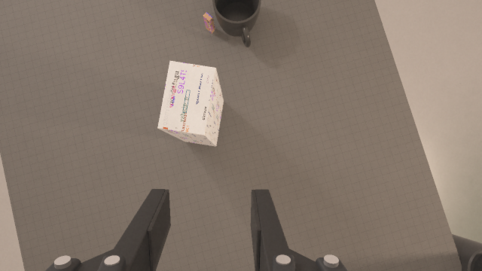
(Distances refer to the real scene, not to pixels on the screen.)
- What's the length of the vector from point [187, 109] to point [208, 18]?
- 0.26 meters
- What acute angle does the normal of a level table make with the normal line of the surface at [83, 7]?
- 0°
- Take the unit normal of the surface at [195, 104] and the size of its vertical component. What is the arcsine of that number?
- 90°
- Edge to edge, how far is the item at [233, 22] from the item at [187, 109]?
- 0.11 meters
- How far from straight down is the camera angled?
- 6°
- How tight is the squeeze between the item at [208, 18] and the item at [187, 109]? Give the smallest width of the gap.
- 0.14 meters
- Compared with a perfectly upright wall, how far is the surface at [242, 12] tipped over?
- 90°
